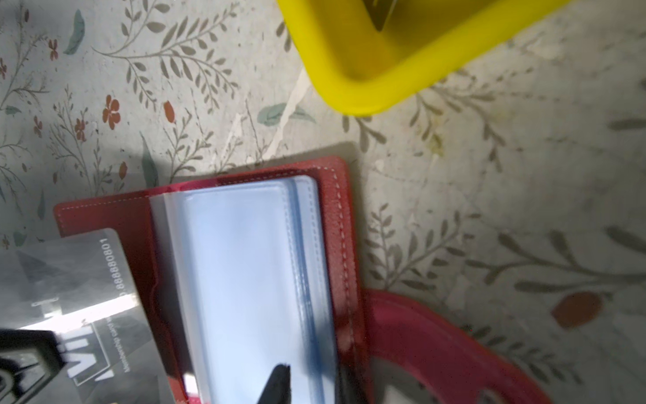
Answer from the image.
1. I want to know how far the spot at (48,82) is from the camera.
18.4 cm
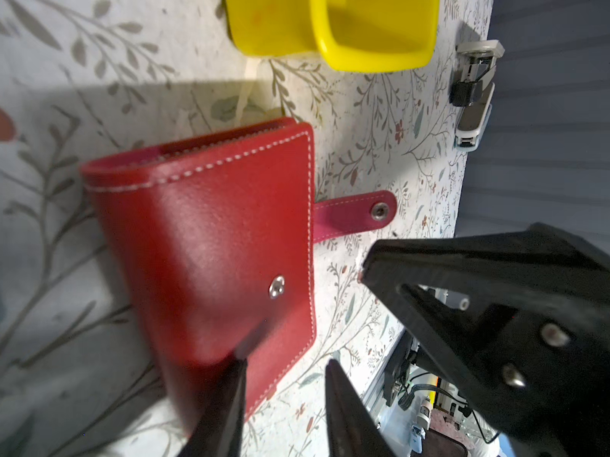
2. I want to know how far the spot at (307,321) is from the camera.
12.1 cm
